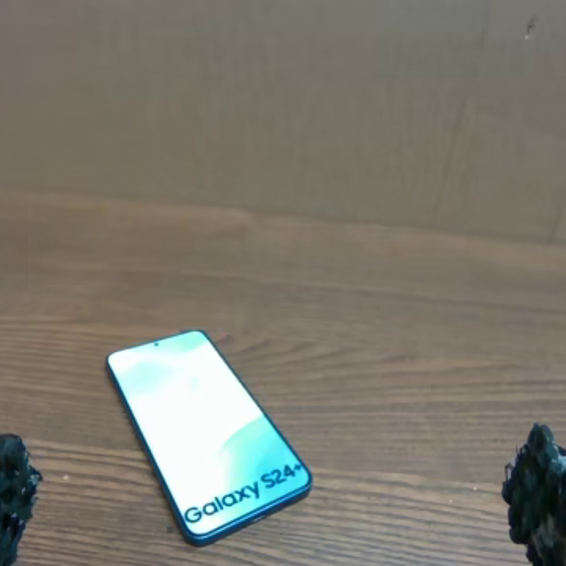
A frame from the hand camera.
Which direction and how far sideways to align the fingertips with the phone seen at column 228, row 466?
Close to 2.9 centimetres to the left.
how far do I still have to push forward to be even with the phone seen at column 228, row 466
Approx. 14.0 centimetres.
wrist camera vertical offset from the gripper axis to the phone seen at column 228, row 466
Offset is 14.4 centimetres down.
